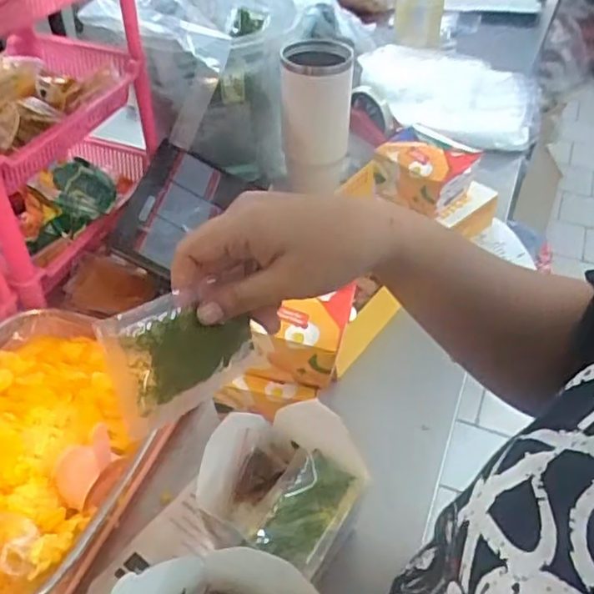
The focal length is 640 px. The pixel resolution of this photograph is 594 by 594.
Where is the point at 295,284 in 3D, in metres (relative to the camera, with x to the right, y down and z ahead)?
(-0.001, -0.007, 0.352)

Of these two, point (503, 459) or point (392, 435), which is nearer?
point (503, 459)

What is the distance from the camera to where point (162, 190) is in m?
0.86

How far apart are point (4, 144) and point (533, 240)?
972 millimetres

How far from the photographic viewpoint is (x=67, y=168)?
32.30 inches

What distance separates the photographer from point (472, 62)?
4.842 ft

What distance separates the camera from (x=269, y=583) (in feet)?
1.49

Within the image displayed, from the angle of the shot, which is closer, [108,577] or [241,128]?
[108,577]

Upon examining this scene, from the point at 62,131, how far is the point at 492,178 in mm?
617

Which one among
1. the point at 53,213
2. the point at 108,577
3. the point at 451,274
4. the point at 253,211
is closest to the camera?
the point at 253,211

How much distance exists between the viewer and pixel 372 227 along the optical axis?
35.4 centimetres

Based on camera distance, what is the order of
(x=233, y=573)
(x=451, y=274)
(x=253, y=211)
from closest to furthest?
(x=253, y=211), (x=451, y=274), (x=233, y=573)

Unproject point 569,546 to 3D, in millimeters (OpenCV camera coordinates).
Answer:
(97, 89, 226)

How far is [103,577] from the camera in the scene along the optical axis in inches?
20.79

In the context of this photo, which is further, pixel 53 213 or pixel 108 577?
pixel 53 213

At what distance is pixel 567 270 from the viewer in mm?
2243

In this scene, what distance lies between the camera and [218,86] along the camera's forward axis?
2.673 ft

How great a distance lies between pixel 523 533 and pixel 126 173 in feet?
2.75

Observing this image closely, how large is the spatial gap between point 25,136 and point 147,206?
0.16 meters

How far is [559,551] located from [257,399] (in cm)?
39.9

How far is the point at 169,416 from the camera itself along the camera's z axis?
0.35 meters

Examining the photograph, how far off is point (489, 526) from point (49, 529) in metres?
0.38

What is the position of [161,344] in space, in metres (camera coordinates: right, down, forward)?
(-0.073, 0.026, 0.342)
